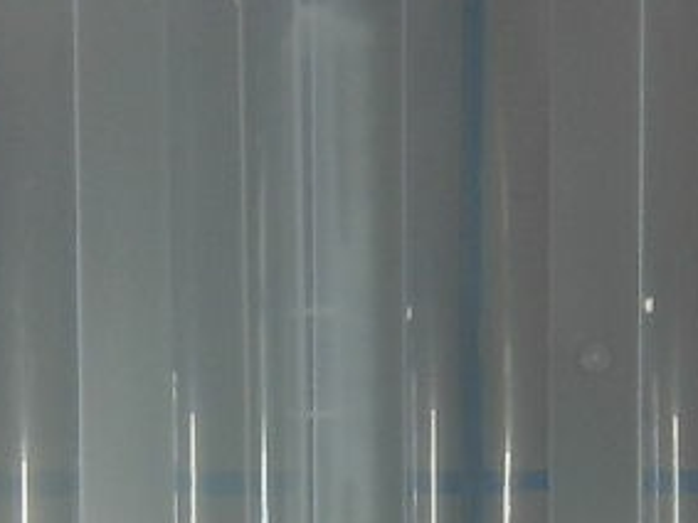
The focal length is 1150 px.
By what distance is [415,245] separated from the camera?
1.569 ft

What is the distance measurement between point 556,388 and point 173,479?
0.536ft

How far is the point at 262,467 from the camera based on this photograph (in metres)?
0.47

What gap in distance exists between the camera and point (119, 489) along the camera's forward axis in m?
0.47

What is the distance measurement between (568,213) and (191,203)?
156 millimetres

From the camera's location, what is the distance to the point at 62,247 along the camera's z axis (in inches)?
18.87

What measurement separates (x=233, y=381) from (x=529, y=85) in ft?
0.57

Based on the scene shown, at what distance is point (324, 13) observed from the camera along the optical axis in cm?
48.5

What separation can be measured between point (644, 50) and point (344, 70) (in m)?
0.12

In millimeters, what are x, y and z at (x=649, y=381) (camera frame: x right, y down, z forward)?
(126, 50, 473)

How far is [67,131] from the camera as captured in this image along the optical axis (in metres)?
0.48

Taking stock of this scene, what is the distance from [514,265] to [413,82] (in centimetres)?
8.6

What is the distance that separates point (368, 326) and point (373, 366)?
1.7 centimetres

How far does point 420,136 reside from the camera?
481 millimetres

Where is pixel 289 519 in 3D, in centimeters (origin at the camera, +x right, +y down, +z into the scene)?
(-2.5, 10.7, 47.1)

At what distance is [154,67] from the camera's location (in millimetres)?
484

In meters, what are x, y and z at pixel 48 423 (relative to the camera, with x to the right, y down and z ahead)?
(-0.124, 0.067, 0.475)

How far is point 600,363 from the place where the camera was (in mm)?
474
